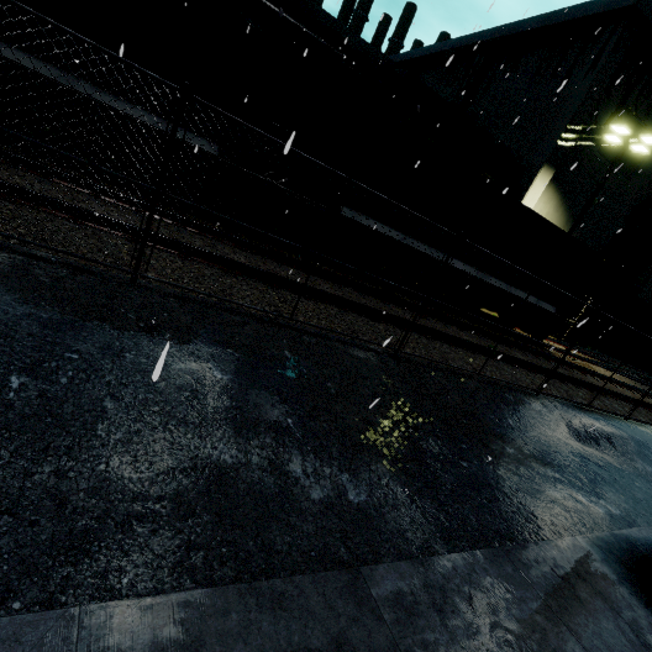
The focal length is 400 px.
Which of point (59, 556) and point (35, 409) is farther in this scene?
point (35, 409)

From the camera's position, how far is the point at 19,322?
3210mm

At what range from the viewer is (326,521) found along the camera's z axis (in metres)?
3.02

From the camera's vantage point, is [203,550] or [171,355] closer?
[203,550]

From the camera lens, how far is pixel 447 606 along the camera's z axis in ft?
7.05

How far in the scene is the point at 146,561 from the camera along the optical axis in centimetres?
218

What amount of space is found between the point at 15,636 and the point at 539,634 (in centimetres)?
265

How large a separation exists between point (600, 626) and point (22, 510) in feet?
12.2

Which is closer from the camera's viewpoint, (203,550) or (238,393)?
(203,550)

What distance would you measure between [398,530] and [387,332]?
4502mm

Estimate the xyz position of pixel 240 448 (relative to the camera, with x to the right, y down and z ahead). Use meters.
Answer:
(-0.70, 1.03, 3.19)

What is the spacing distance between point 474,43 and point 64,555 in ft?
117

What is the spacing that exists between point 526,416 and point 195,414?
22.3ft

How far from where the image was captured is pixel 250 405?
11.7 ft

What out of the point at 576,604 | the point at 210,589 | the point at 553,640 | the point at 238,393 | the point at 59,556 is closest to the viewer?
the point at 210,589

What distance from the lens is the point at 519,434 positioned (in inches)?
270

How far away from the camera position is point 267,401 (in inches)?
147

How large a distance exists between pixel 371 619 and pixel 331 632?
9.9 inches

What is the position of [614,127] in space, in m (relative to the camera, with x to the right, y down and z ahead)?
(13.03, -8.82, 18.33)

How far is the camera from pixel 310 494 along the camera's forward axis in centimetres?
319

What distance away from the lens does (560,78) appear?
22808 millimetres

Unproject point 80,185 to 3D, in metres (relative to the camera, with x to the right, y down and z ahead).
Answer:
(-4.20, -2.36, 7.03)

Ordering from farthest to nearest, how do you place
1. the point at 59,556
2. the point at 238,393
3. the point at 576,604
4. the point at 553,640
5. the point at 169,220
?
the point at 169,220 > the point at 238,393 > the point at 576,604 > the point at 553,640 > the point at 59,556
